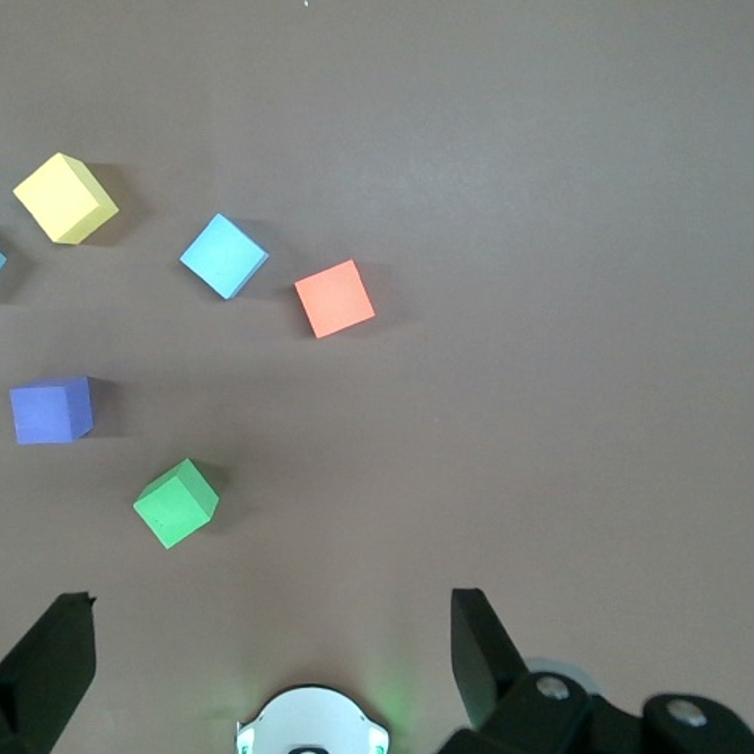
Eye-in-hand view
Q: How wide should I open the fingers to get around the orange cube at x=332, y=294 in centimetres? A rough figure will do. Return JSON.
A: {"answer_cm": 6}
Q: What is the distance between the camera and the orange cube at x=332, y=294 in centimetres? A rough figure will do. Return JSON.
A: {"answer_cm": 60}
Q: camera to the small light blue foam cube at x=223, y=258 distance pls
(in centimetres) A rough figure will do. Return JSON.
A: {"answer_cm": 60}
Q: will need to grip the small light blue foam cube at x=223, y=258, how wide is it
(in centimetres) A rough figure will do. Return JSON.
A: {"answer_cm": 6}
